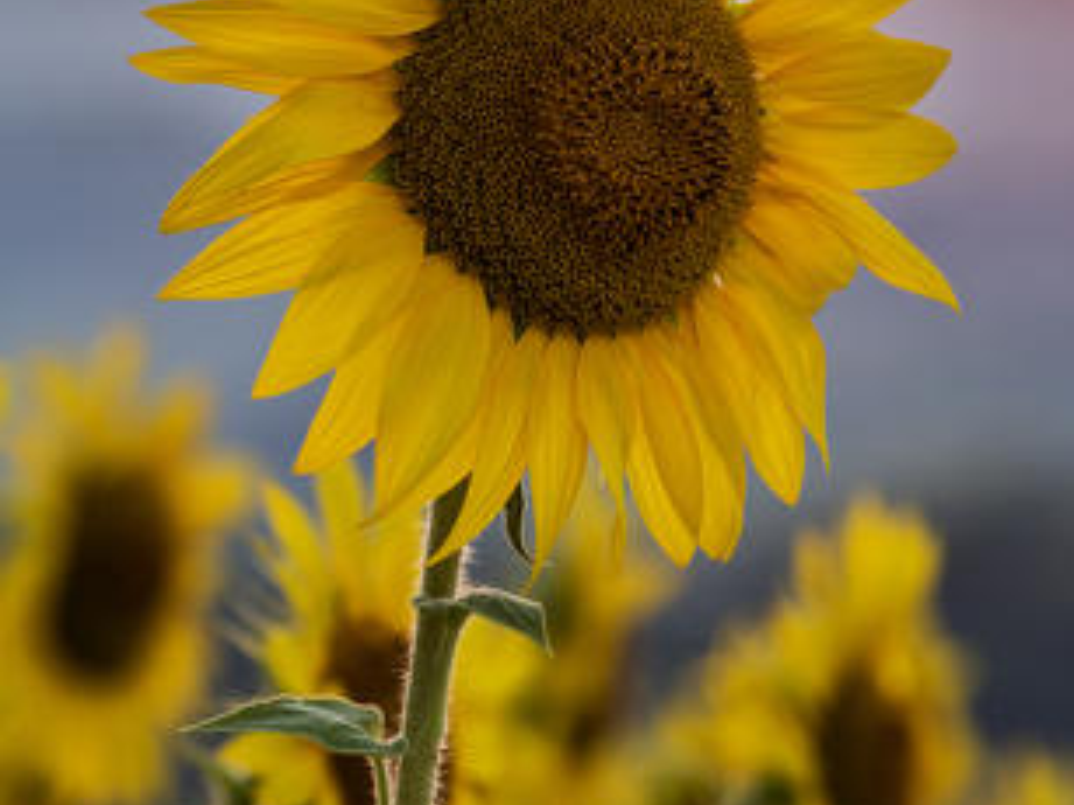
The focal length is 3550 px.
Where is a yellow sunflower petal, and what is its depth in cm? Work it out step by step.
Position in the image: (274, 36)
Edges: (148, 12), (393, 61)
Apparent span = √((393 − 148)² + (61 − 12)²) = 250 px
True span ≈ 5.6 cm
Distance from the camera = focal length × true span ÷ apparent span = 3550 × 5.6 ÷ 250 = 79.5 cm
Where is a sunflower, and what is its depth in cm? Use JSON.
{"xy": [564, 134], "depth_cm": 82.7}
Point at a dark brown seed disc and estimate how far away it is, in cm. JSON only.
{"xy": [578, 134], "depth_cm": 82.7}
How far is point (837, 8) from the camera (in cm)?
83.2
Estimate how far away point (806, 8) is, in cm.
83.5
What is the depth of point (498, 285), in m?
0.829
